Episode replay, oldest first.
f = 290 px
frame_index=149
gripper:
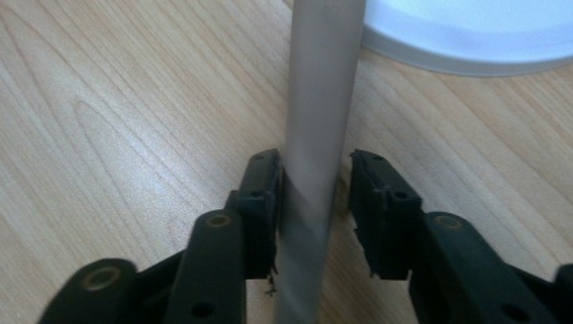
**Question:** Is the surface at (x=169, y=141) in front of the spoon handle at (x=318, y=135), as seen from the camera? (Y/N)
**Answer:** N

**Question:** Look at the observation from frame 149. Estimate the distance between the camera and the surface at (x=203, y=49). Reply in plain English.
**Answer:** Seen from the camera, the surface at (x=203, y=49) lies at a depth of 4.6 in.

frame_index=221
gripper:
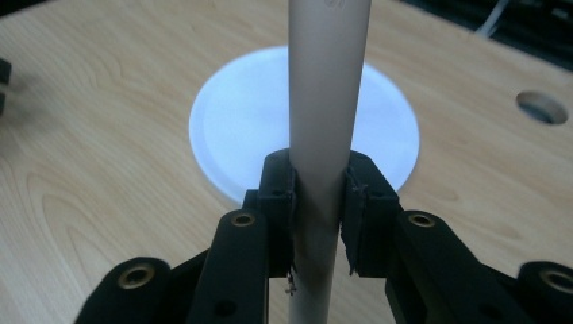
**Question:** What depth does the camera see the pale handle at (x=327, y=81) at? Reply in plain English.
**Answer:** The z-distance from the camera to the pale handle at (x=327, y=81) is 2.8 in.

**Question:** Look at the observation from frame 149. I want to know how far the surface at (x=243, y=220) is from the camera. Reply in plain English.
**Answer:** Relative to the camera, the surface at (x=243, y=220) sits at a depth of 2.9 in.

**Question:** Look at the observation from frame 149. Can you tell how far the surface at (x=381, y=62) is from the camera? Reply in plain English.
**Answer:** The surface at (x=381, y=62) sits 4.6 in from the camera.

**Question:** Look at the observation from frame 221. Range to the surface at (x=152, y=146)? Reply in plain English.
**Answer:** From where the picture was taken, the surface at (x=152, y=146) is about 10.2 in away.

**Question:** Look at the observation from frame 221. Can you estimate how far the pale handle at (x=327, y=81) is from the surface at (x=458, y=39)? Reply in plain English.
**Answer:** In the real scene, the surface at (x=458, y=39) and the pale handle at (x=327, y=81) are separated by 15.3 in, point to point.

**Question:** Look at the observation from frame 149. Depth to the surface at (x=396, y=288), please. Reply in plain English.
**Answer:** The photo places the surface at (x=396, y=288) at a depth of 4.3 in.

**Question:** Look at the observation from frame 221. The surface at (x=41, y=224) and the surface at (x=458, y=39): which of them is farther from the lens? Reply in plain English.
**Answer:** Of the surface at (x=41, y=224) and the surface at (x=458, y=39), the one farther from the camera is the surface at (x=458, y=39).

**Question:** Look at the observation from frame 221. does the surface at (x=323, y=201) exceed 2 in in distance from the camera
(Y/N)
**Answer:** Y

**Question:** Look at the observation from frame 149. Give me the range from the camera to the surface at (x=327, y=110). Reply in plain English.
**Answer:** The surface at (x=327, y=110) appears at a camera distance of 2.9 in.

